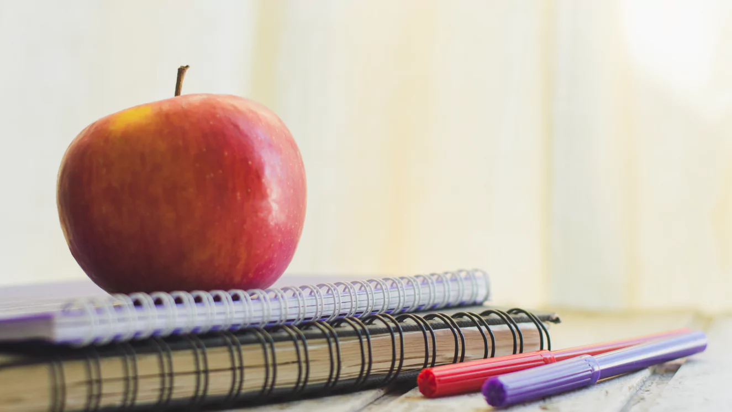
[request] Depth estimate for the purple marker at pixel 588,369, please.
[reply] The depth is 32.4 centimeters.
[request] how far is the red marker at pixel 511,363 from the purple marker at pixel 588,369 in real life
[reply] ~2.7 centimeters
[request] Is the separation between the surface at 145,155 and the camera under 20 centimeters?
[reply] No
